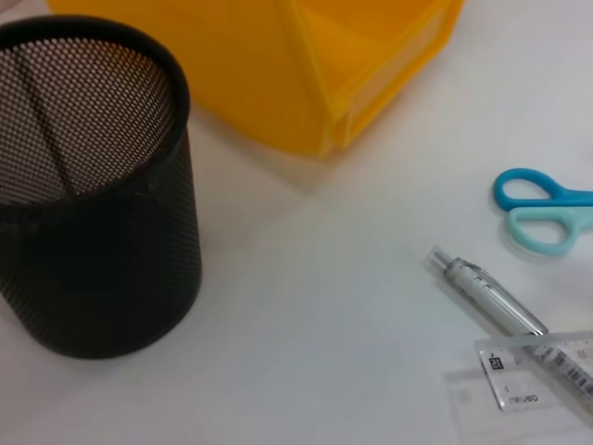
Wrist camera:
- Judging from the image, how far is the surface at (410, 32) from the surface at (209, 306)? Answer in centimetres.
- My estimate is 15.7 centimetres.
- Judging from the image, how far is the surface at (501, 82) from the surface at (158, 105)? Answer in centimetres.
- My estimate is 23.3 centimetres.
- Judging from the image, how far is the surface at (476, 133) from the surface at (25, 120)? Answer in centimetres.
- My estimate is 23.2 centimetres.
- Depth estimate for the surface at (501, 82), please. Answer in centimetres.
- Roughly 34.7 centimetres from the viewpoint.
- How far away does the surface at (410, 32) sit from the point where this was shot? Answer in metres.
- The camera is 0.266 metres from the surface at (410, 32).
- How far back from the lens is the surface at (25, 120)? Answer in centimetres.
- I'd say 20.9 centimetres.
